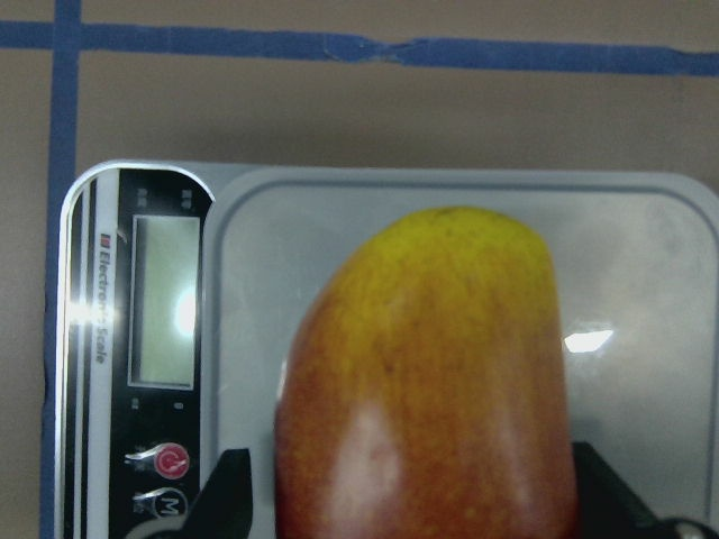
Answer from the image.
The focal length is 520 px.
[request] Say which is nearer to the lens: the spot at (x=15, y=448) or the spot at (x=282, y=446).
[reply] The spot at (x=282, y=446).
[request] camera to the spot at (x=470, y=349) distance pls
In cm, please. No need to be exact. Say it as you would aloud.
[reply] Ten centimetres.
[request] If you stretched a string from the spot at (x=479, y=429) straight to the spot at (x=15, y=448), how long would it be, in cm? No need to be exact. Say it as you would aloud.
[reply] Eighteen centimetres.
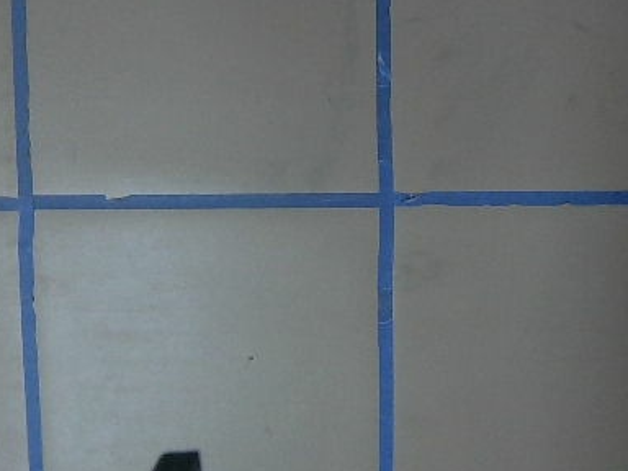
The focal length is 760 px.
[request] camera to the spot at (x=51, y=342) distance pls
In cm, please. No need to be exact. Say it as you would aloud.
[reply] Fifty-four centimetres.
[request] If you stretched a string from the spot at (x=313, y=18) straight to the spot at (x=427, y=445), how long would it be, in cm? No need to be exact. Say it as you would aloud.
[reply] Thirty centimetres.
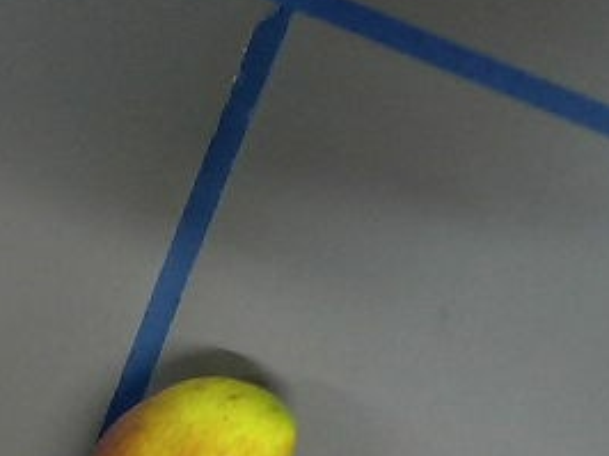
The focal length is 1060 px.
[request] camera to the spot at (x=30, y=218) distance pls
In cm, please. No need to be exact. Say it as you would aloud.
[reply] Thirty-five centimetres.
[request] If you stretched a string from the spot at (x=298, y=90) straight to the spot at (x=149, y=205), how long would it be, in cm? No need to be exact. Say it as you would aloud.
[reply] Six centimetres.
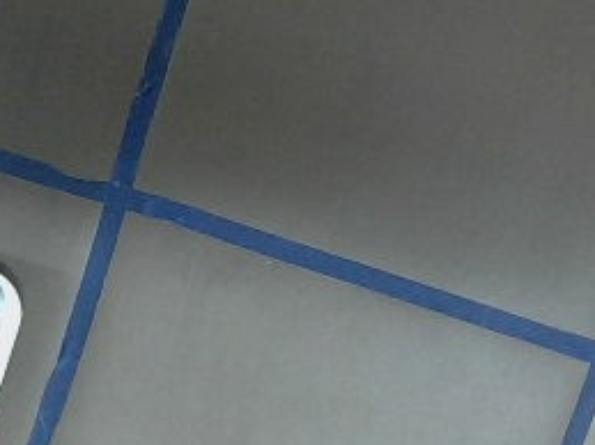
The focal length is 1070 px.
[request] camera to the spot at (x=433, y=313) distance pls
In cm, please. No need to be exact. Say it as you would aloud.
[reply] Forty-eight centimetres.
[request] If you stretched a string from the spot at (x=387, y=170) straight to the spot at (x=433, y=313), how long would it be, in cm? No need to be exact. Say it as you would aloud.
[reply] Seven centimetres.
